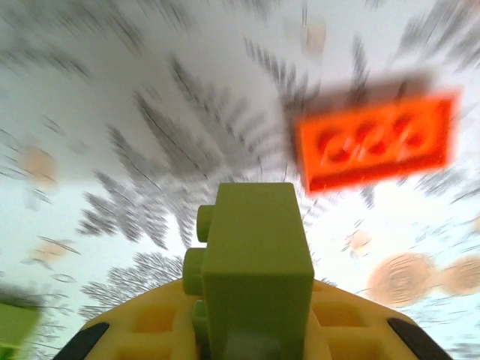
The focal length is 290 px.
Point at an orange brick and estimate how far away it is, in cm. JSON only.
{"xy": [358, 146], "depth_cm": 12.0}
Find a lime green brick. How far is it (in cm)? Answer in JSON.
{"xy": [252, 274], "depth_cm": 5.3}
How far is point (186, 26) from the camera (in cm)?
10.8
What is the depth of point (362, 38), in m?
0.115
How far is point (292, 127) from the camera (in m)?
0.126
